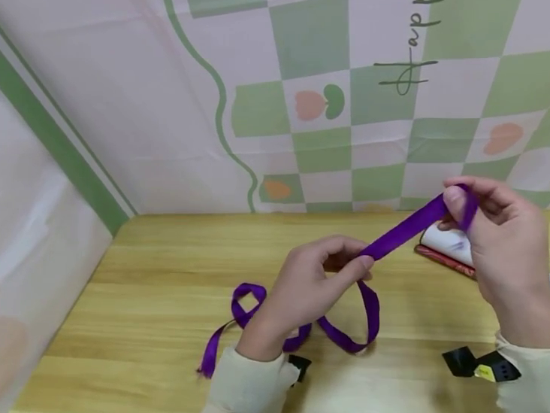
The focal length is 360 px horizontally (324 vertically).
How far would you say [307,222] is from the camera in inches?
26.55

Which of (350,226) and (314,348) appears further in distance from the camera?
(350,226)

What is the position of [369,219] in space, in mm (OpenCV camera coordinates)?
(173, 27, 647)

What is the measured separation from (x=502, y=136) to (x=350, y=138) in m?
0.207

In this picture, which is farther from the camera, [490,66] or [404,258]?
[404,258]

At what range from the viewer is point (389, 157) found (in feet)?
1.809

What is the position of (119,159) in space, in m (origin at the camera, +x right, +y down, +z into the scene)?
(-0.263, -0.088, 0.629)

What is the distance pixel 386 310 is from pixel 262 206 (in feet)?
1.040

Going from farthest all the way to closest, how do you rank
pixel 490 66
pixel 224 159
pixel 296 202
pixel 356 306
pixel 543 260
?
pixel 296 202
pixel 224 159
pixel 356 306
pixel 490 66
pixel 543 260

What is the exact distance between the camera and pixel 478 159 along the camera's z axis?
20.78 inches

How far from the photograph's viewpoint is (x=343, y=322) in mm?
493

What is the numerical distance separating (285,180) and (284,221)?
108 mm

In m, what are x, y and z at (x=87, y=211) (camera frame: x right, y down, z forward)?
(-0.318, 0.012, 0.624)

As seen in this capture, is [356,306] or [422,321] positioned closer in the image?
[422,321]

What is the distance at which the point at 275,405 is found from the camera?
1.079ft

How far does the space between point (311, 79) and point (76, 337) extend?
0.536 metres

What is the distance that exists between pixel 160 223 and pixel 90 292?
186mm

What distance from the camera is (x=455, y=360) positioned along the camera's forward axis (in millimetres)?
330

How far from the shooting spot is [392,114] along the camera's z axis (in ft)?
1.604

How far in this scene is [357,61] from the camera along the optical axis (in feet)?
1.460

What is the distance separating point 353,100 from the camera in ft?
1.580

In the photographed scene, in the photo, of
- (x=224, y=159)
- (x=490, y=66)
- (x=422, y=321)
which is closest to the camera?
(x=490, y=66)

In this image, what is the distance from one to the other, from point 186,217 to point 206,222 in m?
0.049
